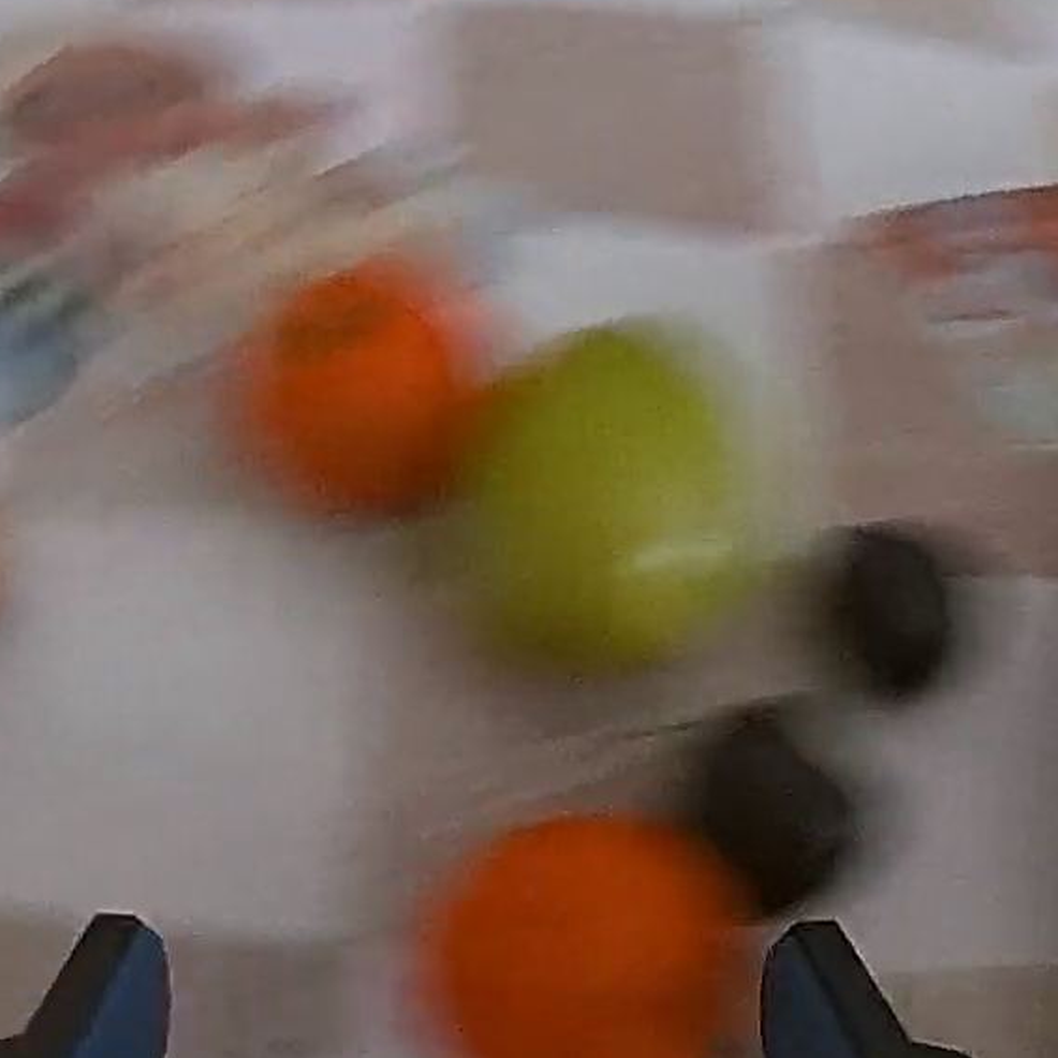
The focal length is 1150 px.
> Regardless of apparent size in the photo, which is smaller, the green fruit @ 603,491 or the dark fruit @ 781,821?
the dark fruit
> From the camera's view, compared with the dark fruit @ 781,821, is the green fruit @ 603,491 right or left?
left
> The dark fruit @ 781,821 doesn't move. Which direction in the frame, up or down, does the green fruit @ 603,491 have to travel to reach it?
down
